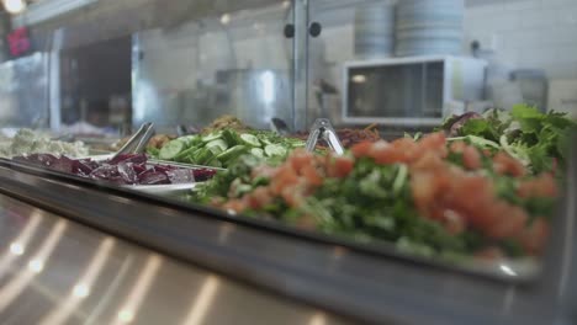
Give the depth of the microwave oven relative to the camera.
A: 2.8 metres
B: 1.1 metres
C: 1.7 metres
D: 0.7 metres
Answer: A
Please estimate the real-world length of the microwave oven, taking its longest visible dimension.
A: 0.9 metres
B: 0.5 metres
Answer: B
